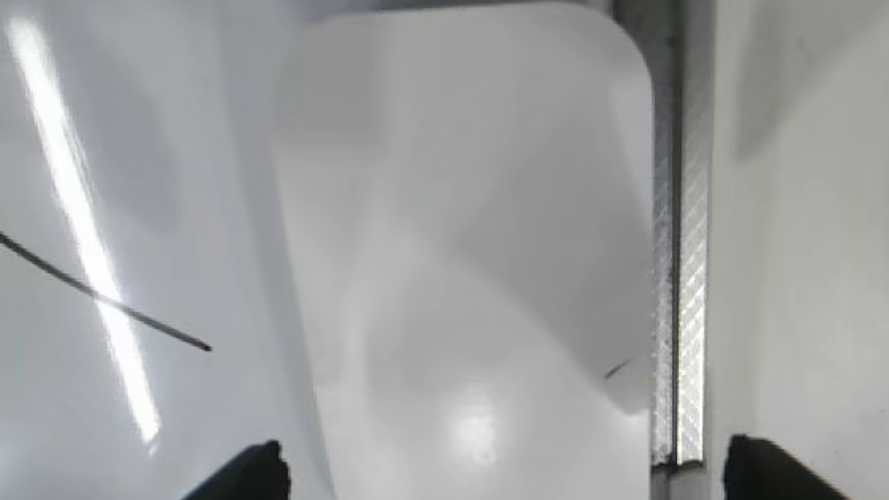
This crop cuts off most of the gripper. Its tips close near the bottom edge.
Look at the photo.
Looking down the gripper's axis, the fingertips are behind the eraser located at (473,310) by 22 millimeters.
